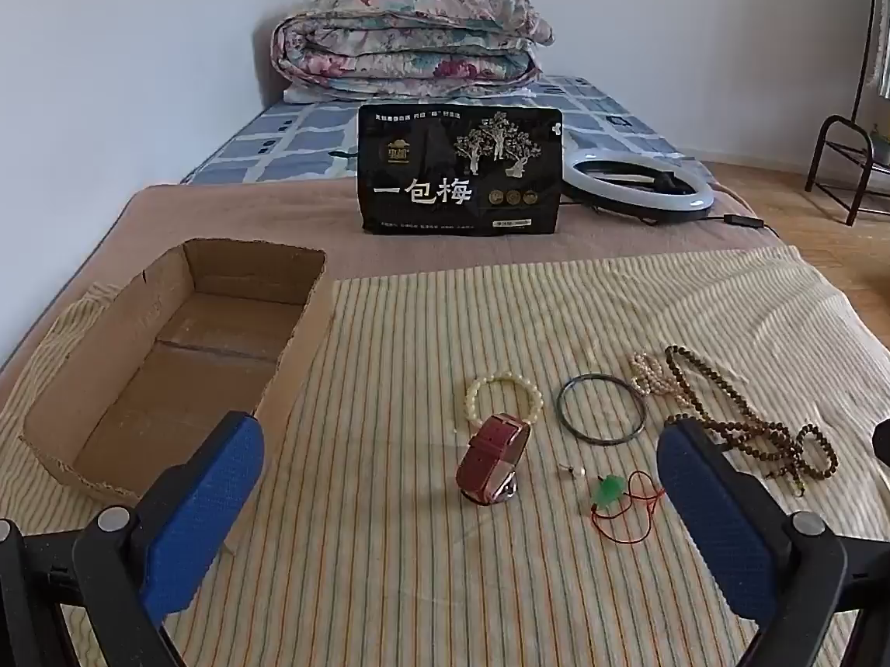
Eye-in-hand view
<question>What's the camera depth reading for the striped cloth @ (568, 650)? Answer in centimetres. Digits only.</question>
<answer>19.8</answer>
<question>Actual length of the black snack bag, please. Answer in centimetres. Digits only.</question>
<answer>23.5</answer>
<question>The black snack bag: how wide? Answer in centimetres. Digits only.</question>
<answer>15.0</answer>
